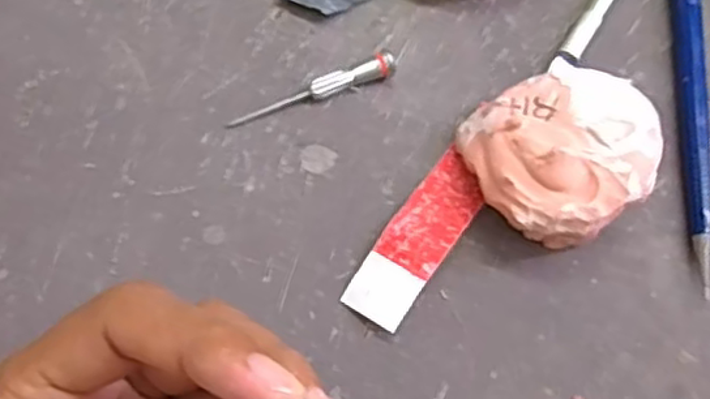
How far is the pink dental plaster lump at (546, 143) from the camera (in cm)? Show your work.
Opposite edges: (484, 202), (651, 102)
Real size across the line of sight ≈ 6.2 cm
Size in the image = √((651 − 484)² + (202 − 102)²) = 195 px
Focal length ≈ 760 px
Depth = focal length × real size ÷ size in the image = 760 × 6.2 ÷ 195 = 24.2 cm
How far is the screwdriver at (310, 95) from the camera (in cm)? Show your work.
Opposite edges: (227, 128), (395, 60)
Real size across the line of sight ≈ 6.1 cm
Size in the image = √((395 − 227)² + (128 − 60)²) = 181 px
Depth = focal length × real size ÷ size in the image = 760 × 6.1 ÷ 181 = 25.6 cm
